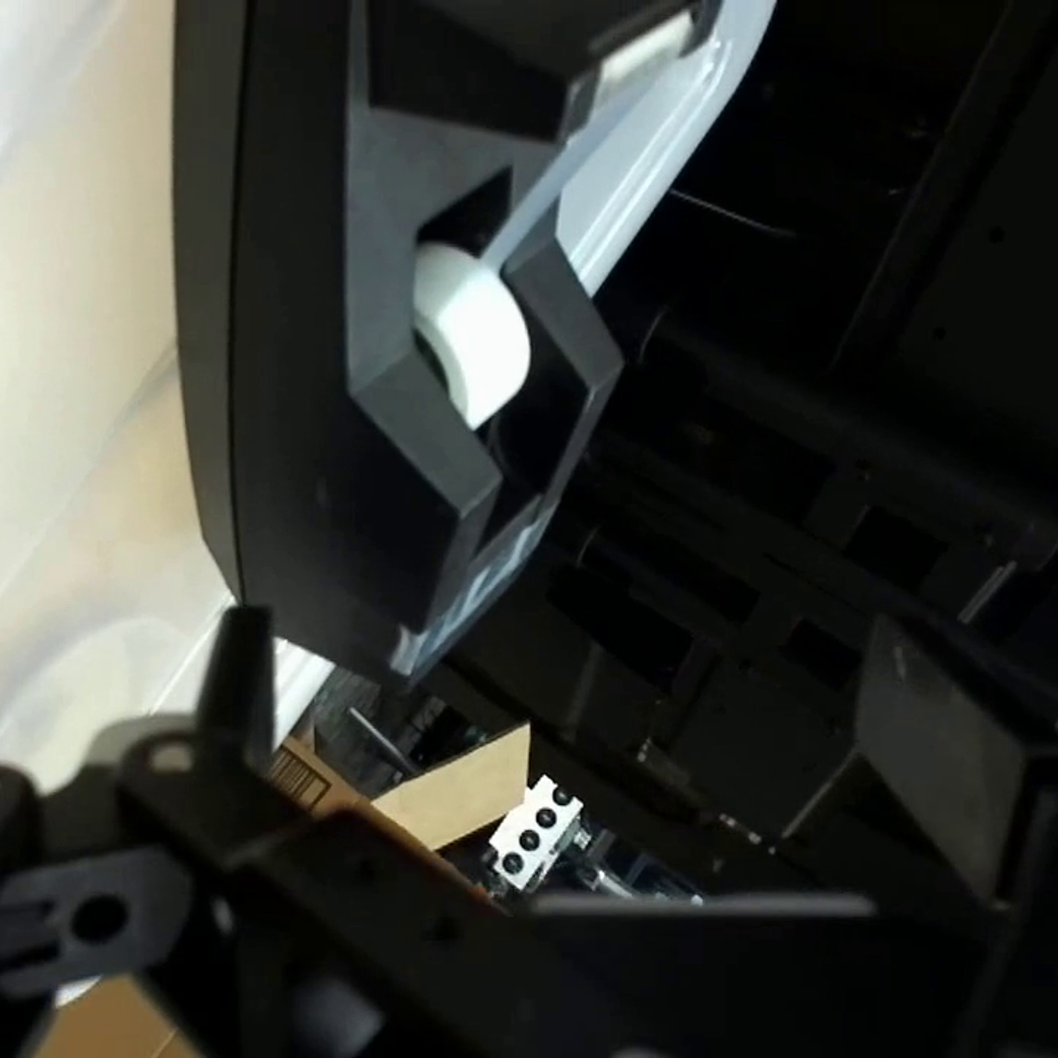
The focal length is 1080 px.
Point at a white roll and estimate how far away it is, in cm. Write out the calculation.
Pixel: (472, 335)
Edge pixels: (427, 242), (509, 400)
Apparent size = √((509 - 427)² + (400 - 242)²) = 178 px
Physical size ≈ 3.5 cm
Distance = focal length × physical size / apparent size = 1080 × 3.5 / 178 = 21.2 cm
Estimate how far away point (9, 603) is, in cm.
23.3
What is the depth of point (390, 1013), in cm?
8.0
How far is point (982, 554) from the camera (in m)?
0.702
